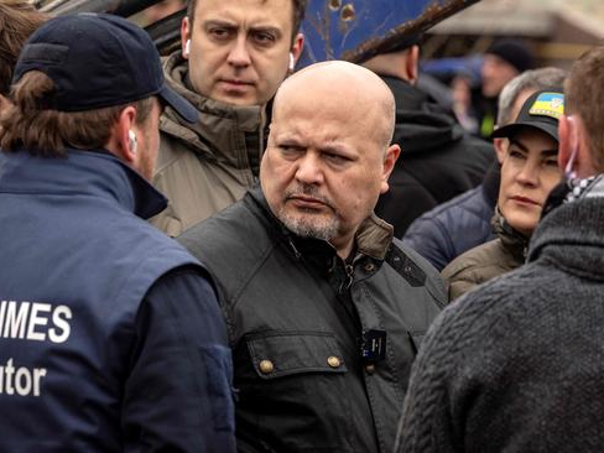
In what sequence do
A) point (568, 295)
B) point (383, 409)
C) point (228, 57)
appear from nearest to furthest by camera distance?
point (568, 295), point (383, 409), point (228, 57)

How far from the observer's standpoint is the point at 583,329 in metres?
5.51

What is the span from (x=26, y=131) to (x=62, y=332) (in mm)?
646

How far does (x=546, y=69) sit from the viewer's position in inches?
487

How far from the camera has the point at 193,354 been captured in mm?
6159

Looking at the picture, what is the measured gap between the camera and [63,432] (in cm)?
606

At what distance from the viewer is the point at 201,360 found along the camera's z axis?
244 inches

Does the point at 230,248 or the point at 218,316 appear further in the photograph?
the point at 230,248

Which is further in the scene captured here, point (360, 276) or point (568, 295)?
point (360, 276)

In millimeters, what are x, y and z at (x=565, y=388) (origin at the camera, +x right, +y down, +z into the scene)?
(487, 299, 5478)

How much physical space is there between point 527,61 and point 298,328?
640 inches

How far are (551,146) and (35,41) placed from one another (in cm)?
367

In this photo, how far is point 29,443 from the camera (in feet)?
20.0

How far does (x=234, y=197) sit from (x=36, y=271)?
326 cm

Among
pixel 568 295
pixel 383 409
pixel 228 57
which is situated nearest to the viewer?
pixel 568 295

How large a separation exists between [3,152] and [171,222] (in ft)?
8.29

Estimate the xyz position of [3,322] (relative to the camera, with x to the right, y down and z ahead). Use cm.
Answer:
(-63, 20, 619)

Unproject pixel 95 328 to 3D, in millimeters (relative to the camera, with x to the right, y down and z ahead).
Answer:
(-425, 211, 6092)

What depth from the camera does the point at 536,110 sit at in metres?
10.2

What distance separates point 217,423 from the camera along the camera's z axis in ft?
20.5

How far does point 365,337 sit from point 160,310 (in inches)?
67.0

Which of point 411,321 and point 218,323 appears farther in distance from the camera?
point 411,321

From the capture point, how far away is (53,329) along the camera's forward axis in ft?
20.0
